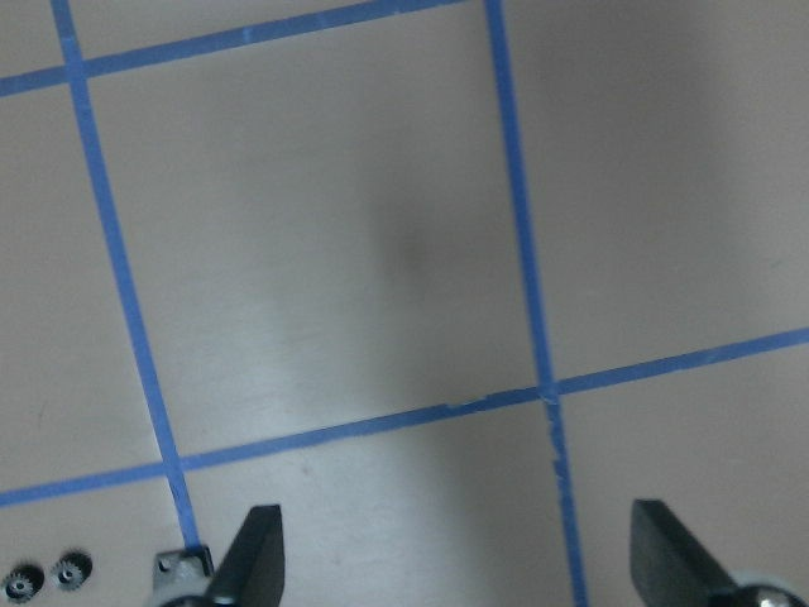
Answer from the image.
Tell me the gap between the fingertips and the small toothed steel gear @ 71,572. [m] Number only.
0.322
